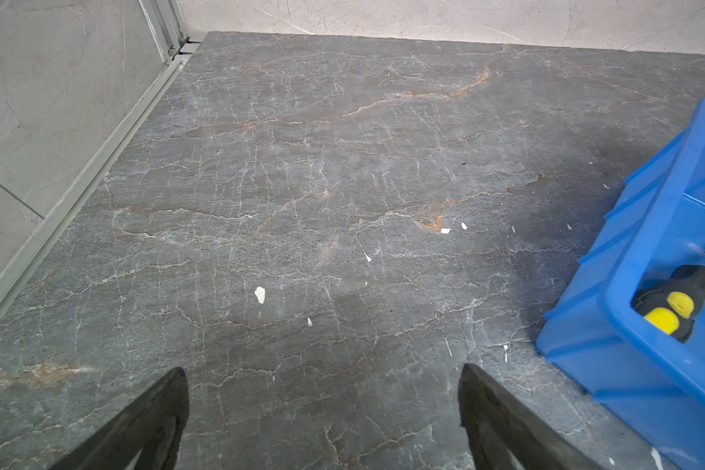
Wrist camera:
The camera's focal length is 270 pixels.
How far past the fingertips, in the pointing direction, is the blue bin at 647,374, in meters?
0.008 meters

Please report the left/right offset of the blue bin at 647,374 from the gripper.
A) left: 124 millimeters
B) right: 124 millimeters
B) right: 124 millimeters

